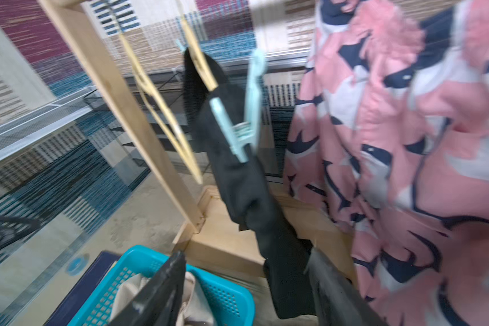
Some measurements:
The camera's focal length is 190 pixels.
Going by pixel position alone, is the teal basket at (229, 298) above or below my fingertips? below
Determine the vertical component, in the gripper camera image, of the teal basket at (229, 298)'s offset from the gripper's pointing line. 32.3 cm down
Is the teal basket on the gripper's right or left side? left
